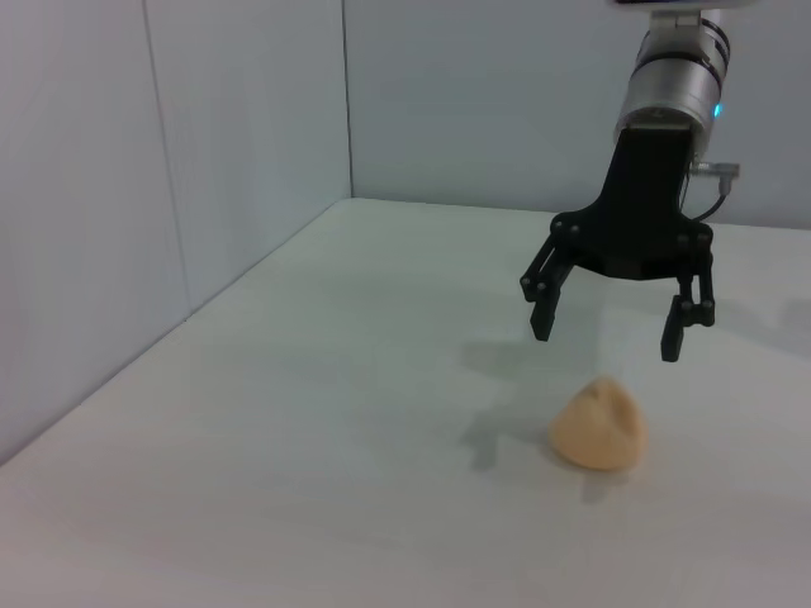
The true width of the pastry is 5.6 centimeters.
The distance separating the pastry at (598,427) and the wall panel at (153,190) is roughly 38.2 centimeters.
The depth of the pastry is 47.8 centimeters.
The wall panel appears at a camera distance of 61.3 centimeters.
